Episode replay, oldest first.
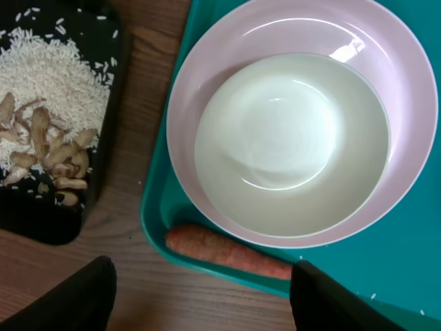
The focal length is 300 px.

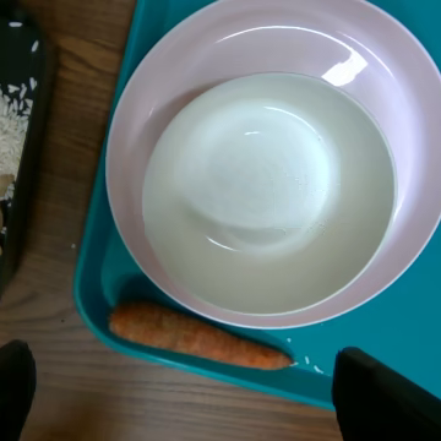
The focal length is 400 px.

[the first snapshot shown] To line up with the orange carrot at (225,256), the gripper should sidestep right.
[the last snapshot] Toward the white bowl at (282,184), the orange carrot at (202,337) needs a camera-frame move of 4.7 cm right, 9.4 cm up and 1.1 cm back.
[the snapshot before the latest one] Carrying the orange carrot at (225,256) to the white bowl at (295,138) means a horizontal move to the right in the frame.
